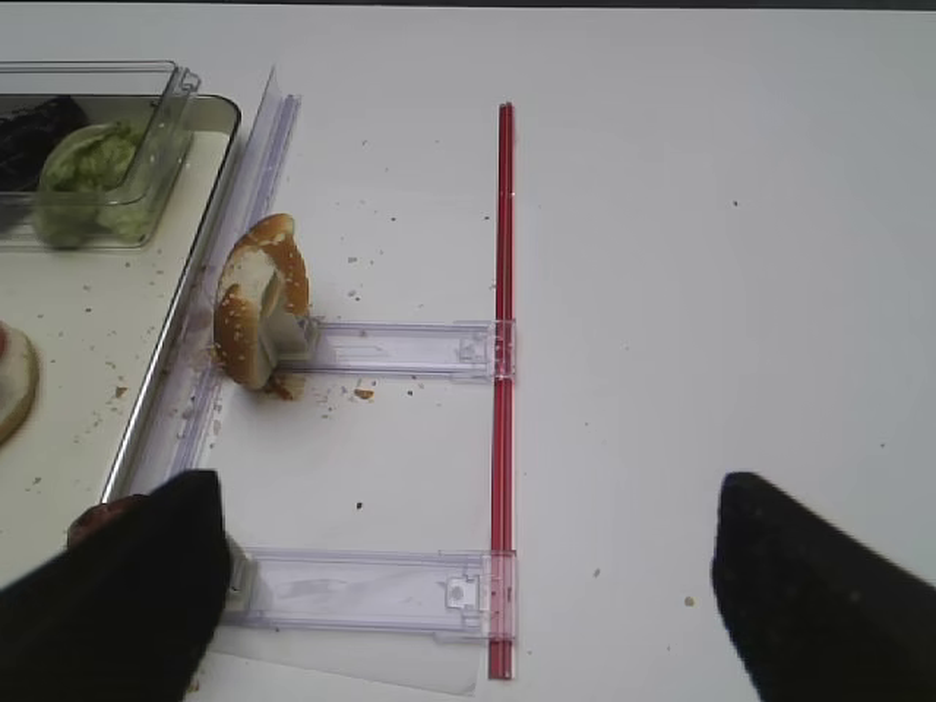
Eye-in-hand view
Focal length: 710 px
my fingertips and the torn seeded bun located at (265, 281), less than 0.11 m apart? nope
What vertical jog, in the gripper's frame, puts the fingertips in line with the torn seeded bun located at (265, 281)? down 0.030 m
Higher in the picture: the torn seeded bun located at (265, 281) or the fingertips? the torn seeded bun located at (265, 281)
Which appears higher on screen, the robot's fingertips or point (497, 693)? the robot's fingertips
